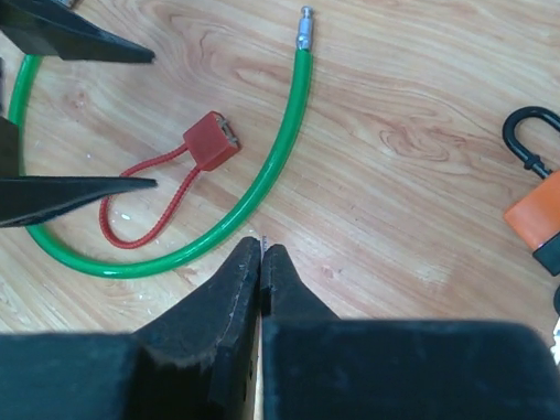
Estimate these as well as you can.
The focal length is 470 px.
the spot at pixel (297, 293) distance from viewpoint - 99mm.
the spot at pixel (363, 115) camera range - 316mm.
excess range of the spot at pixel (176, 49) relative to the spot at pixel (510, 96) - 103mm.
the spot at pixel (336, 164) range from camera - 320mm.
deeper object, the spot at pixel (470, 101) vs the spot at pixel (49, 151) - The spot at pixel (49, 151).
